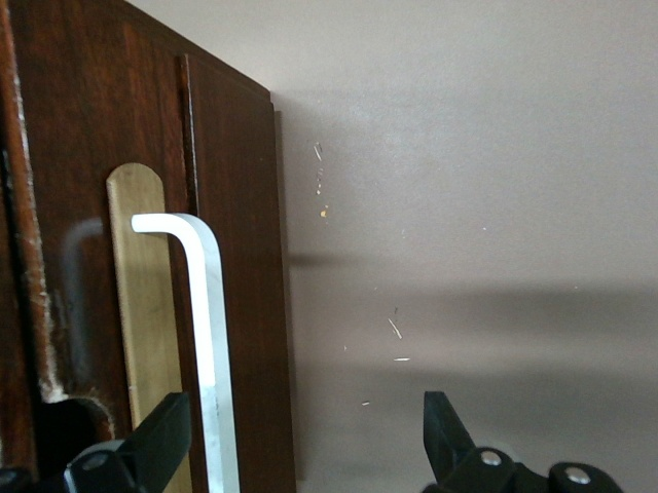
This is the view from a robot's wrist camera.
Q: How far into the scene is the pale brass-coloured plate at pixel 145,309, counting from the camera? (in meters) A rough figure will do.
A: ~0.16 meters
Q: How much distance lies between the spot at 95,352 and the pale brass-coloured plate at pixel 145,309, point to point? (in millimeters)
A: ~25 millimeters
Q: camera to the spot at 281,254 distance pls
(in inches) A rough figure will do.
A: ~12 inches
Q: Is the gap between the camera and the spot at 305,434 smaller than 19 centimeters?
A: no
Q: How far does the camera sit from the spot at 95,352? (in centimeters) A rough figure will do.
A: ~14 centimeters
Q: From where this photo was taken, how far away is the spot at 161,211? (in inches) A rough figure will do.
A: ~7 inches
